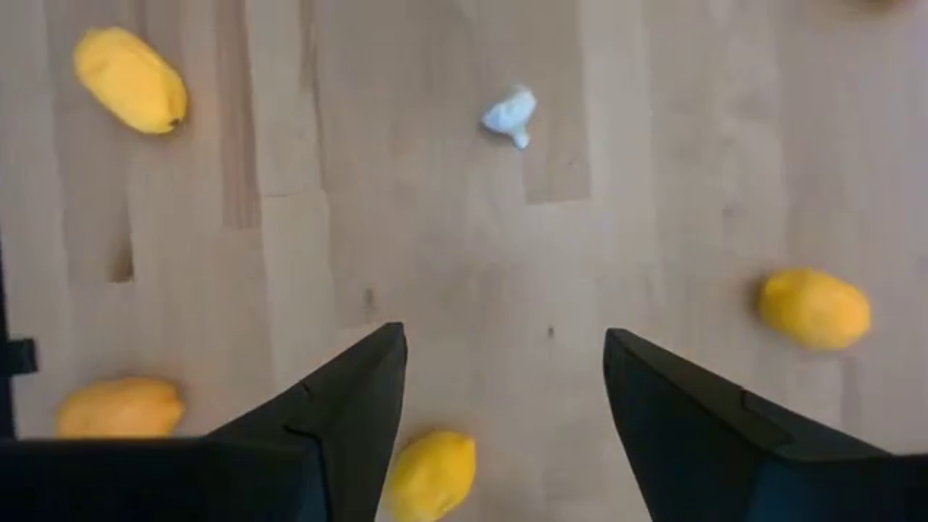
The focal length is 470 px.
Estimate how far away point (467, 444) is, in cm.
30.7
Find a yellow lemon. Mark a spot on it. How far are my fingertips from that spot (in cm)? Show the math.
Where the fingertips would meet: pixel (513, 343), depth ≈ 10.9 cm
Yellow lemon: pixel (814, 305), depth ≈ 29.3 cm
Ahead = object depth - fingertip depth = 29.3 - 10.9 = 18.4 cm
Right of the fingertips ≈ 20.8 cm
Down from the fingertips ≈ 0.8 cm
Distance = √(ahead² + right² + down²) = √(18.4² + 20.8² + 0.8²) = 27.8 cm
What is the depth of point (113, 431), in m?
0.286
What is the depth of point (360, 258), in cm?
33.2
